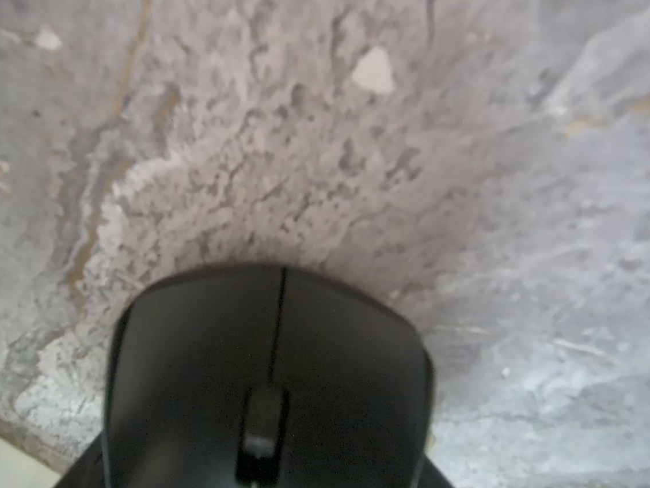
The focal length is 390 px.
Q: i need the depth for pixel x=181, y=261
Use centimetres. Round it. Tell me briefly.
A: The estimated depth of pixel x=181, y=261 from the camera is 7 centimetres.
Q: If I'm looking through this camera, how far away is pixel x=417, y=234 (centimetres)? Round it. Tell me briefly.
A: In camera coordinates, pixel x=417, y=234 has a depth of 7 centimetres.
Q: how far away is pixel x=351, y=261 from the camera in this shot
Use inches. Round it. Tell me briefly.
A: Measured from the camera, pixel x=351, y=261 is 3 inches away.
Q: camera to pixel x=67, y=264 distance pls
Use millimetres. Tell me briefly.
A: The z-distance from the camera to pixel x=67, y=264 is 71 millimetres.
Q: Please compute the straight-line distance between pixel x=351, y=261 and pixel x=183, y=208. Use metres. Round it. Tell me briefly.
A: The 3D distance between pixel x=351, y=261 and pixel x=183, y=208 comes to 0.03 metres.
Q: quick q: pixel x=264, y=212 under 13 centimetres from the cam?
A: yes
